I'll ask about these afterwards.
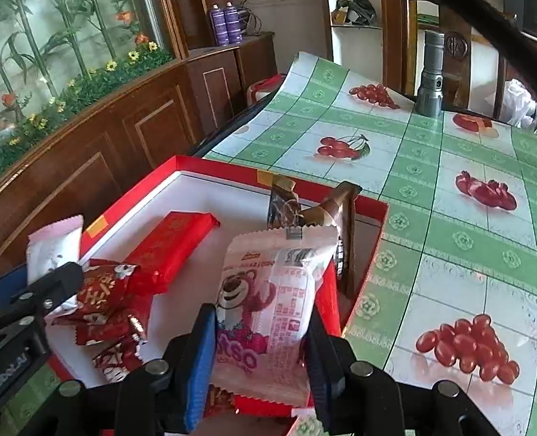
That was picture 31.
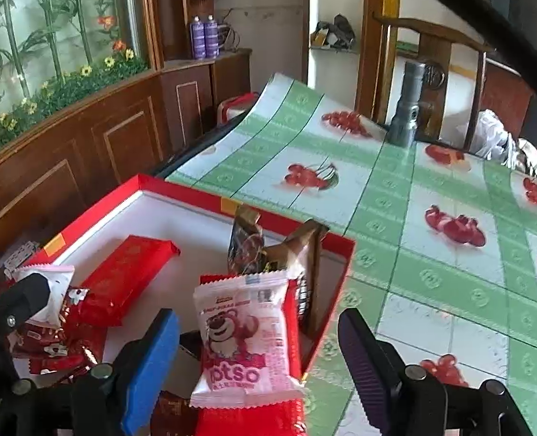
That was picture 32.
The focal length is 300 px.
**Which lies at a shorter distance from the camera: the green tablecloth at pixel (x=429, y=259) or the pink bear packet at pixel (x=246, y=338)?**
the pink bear packet

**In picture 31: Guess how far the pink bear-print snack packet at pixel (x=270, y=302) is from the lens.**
101 millimetres

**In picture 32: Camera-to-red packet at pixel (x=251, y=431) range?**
118 millimetres

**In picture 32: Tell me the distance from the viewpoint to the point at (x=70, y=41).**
754 millimetres

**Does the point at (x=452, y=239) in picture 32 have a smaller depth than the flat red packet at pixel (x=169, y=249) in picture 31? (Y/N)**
N

